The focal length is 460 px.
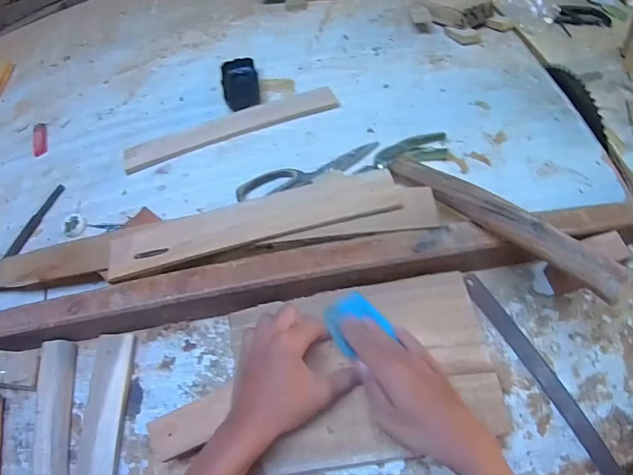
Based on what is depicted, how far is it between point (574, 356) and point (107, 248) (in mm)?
506

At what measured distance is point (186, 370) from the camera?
0.427m

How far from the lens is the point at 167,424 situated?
366 mm

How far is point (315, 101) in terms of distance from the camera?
2.114ft

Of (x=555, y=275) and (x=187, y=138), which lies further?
(x=187, y=138)

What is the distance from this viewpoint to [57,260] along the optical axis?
47.5cm

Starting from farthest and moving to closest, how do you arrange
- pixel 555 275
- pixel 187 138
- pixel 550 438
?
pixel 187 138
pixel 555 275
pixel 550 438

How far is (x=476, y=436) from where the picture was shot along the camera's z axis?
1.022 feet

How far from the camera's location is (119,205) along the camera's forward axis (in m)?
0.562

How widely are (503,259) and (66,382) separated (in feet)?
1.633

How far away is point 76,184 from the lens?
0.593m

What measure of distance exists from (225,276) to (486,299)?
0.859ft

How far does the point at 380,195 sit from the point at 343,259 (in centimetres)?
8.0

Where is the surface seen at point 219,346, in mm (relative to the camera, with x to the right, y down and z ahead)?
(-96, 107, 438)

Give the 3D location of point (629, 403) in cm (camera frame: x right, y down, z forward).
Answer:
(32.7, 15.4, 36.9)

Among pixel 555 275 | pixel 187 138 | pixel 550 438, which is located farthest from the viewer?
pixel 187 138

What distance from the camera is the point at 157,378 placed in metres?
0.423

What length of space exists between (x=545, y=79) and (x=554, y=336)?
0.465 meters

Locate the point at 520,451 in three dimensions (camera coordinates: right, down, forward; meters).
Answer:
(0.189, 0.187, 0.355)

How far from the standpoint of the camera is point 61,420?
39.1 cm

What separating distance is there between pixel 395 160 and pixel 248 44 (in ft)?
1.306

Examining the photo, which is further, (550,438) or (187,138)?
(187,138)
